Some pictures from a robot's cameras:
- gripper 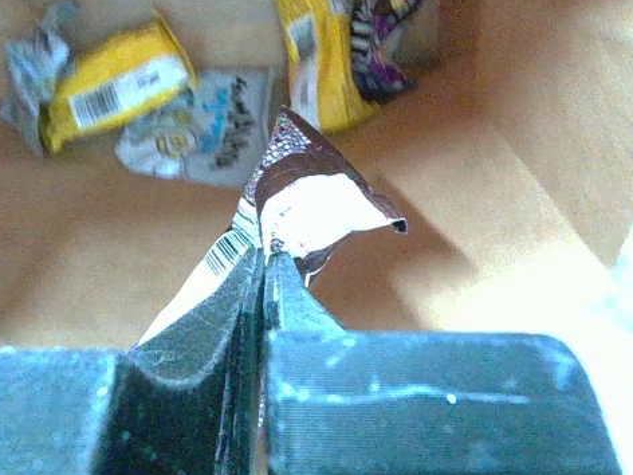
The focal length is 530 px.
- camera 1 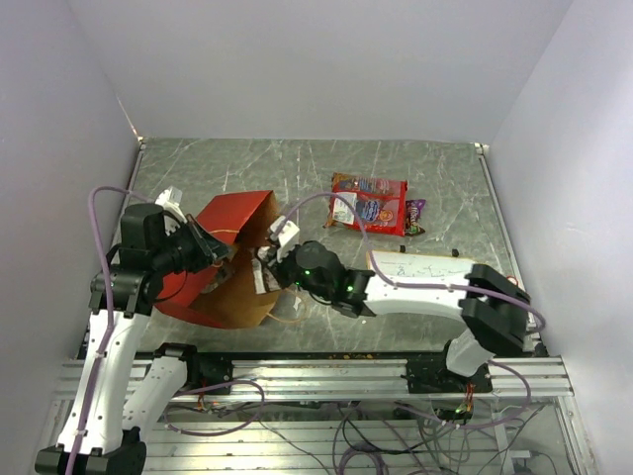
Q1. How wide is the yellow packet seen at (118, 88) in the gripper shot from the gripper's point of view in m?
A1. About 0.050 m across.

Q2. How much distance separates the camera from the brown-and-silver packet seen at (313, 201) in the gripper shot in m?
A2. 0.144 m from the camera.

